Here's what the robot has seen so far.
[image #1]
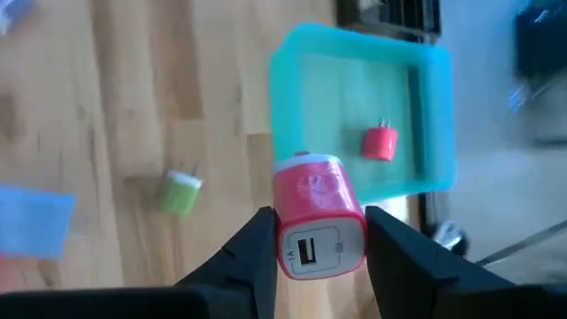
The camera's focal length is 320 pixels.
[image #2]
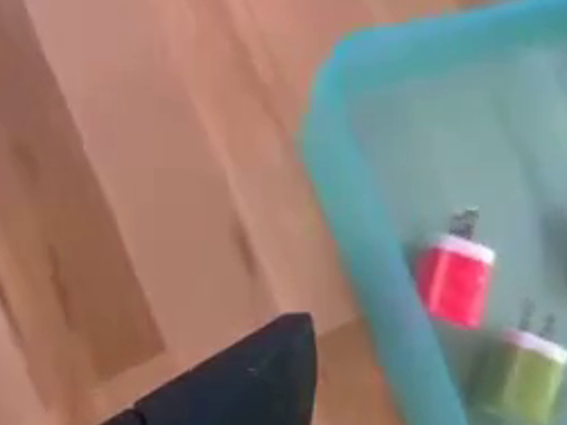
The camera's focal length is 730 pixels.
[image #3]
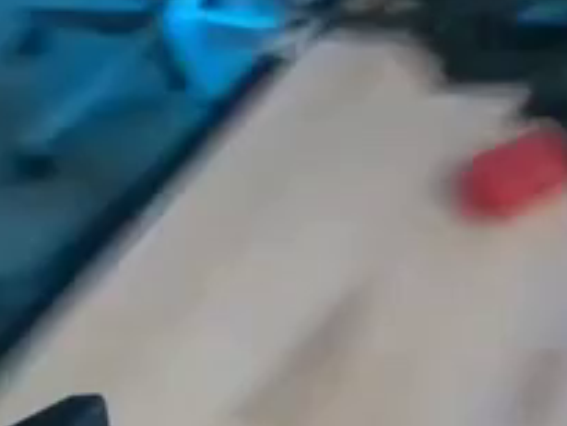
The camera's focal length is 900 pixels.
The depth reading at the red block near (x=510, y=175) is 0.479 m.
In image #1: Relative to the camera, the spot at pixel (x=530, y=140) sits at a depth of 2.336 m.
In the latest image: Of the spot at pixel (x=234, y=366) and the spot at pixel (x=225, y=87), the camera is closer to the spot at pixel (x=234, y=366).
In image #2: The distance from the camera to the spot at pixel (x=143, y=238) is 0.290 m.
